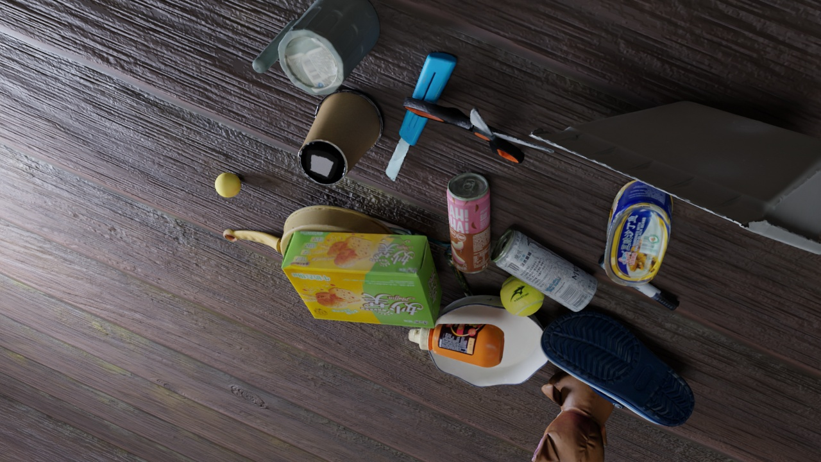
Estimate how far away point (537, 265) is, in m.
0.808
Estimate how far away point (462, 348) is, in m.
0.888
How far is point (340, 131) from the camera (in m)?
0.697
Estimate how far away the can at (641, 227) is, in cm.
74.5
